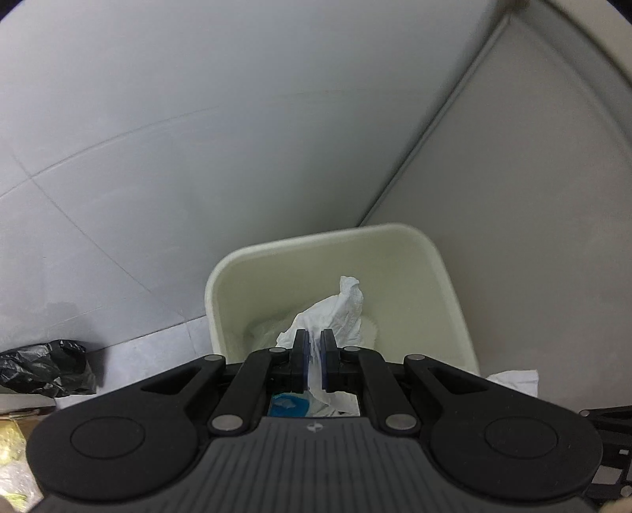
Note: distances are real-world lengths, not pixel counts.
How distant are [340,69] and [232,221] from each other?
182 mm

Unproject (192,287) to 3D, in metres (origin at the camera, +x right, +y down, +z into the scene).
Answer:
(-0.180, 0.035, 0.412)

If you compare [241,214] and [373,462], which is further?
[241,214]

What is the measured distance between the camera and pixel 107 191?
0.165 meters

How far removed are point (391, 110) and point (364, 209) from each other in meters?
0.183

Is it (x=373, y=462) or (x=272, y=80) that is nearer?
(x=373, y=462)

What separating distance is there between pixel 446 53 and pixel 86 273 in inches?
15.20

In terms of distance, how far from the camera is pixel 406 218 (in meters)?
0.332

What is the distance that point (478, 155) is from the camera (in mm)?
211

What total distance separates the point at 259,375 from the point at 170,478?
0.044 m

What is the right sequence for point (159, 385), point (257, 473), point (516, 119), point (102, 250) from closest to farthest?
1. point (257, 473)
2. point (159, 385)
3. point (516, 119)
4. point (102, 250)

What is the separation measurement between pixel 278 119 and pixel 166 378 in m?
0.172

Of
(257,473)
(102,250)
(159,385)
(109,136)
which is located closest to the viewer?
(257,473)

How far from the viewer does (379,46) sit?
0.144 m

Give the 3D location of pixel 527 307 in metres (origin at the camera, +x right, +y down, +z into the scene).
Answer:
(0.184, 0.037, 0.199)

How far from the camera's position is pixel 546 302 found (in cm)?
18.0

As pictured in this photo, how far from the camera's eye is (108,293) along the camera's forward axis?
30.6 cm

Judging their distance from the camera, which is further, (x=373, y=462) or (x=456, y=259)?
(x=456, y=259)

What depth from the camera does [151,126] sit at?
13.8 cm

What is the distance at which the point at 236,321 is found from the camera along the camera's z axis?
255 mm

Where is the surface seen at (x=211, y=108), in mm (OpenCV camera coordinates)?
(-60, -93, 148)

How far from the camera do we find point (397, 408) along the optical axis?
0.064 meters

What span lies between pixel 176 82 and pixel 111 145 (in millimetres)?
56
